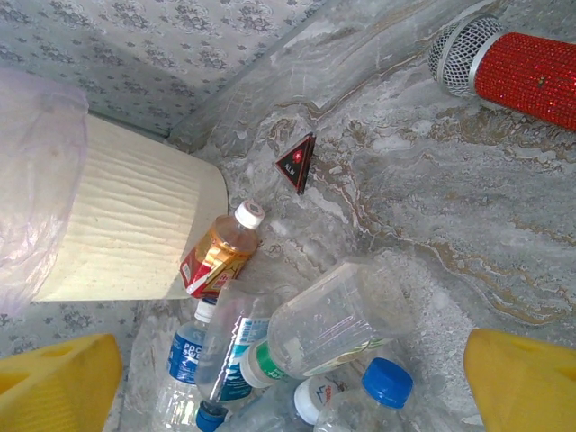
- Is the blue cap at x=387, y=382 positioned to the left or right of the gripper in this frame?
- Right
- Fingertips to the small red-and-black triangle: how far, in inches? A rough figure will do.
- Approx. 12 inches
- Estimate how much forward motion is left before the fingertips draw level with the blue cap at x=387, y=382. Answer in inches. A rough figure will do.
- Approx. 3 inches
